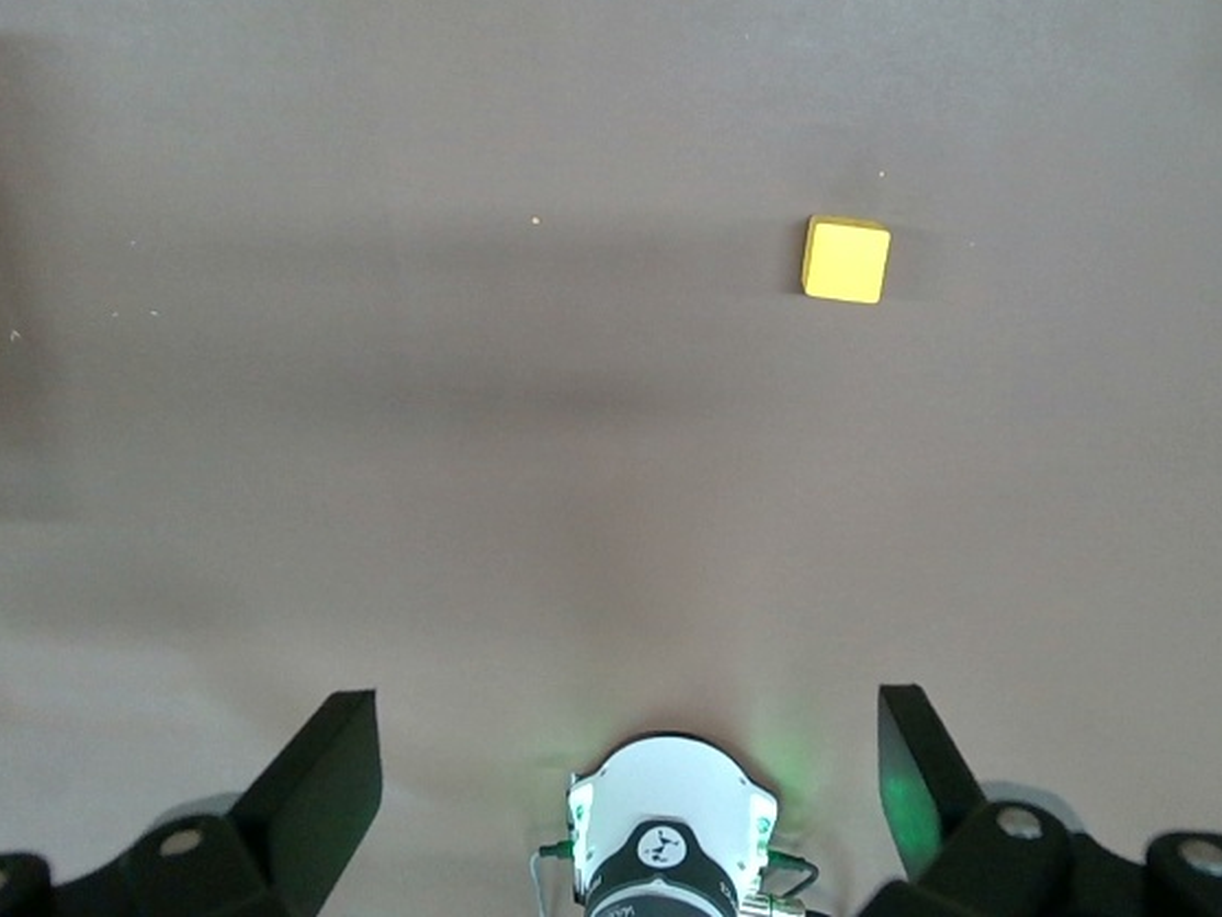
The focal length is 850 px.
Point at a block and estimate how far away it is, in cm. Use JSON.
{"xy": [847, 259], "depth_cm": 56.5}
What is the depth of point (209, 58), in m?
0.60
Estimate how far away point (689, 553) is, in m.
0.70
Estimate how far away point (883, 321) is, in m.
0.63
